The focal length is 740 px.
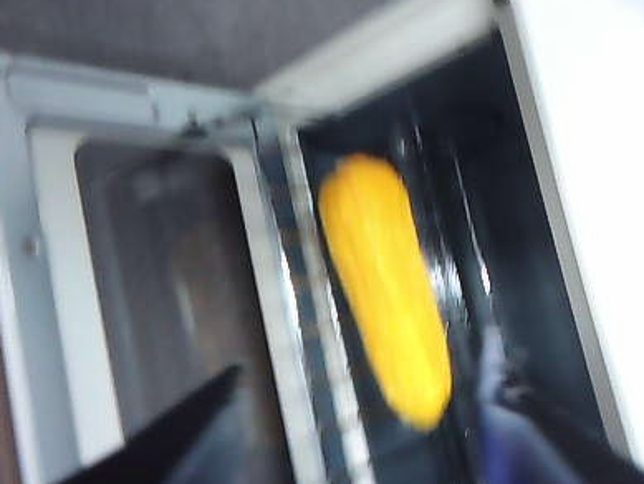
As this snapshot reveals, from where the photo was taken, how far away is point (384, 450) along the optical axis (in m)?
0.39

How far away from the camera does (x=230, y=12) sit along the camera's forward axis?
487 millimetres

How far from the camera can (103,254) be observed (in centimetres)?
37.8

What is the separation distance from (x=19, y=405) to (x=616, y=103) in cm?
29.5

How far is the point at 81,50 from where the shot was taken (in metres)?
0.40

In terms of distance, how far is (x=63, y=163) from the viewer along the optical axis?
0.33 metres

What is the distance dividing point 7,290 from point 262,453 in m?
0.17

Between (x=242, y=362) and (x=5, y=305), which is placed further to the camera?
(x=242, y=362)

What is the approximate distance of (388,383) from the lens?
365mm

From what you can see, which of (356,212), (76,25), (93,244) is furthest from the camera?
(76,25)

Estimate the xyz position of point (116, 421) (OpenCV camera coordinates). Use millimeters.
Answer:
(-86, 76, 322)

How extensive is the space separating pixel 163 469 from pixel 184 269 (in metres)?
0.32

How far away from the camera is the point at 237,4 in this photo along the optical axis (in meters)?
0.49

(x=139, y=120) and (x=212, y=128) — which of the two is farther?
(x=212, y=128)

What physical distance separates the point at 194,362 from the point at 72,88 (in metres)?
0.15

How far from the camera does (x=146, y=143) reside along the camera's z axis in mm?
414

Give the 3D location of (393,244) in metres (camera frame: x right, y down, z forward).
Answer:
(0.034, 0.001, 0.354)

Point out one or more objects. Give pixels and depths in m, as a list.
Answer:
- corn [388, 290]: 0.355 m
